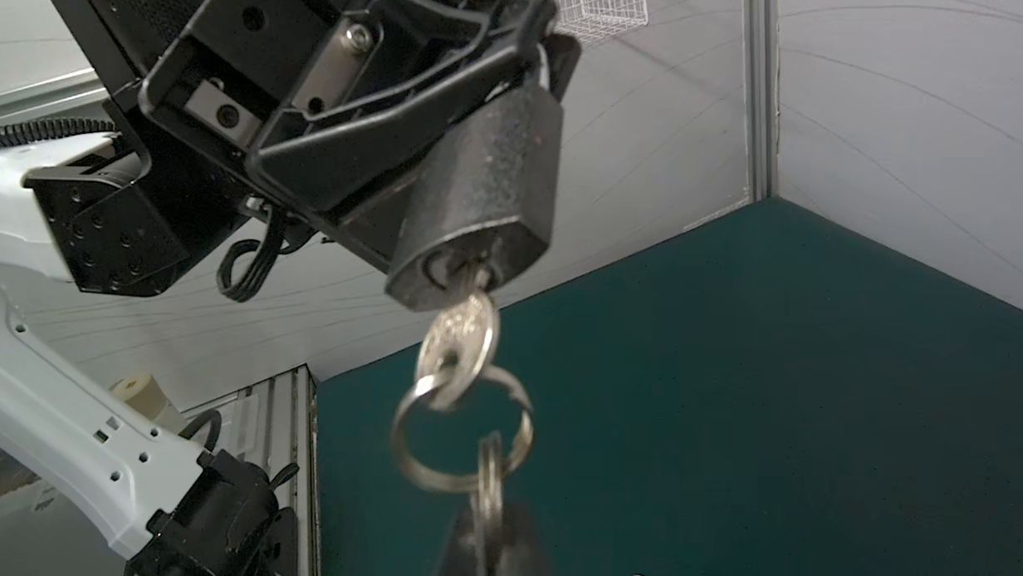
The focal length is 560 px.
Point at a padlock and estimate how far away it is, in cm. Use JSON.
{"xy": [488, 190], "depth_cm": 8.2}
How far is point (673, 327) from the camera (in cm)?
66.3
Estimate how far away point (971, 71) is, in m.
0.560
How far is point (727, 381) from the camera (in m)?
0.572
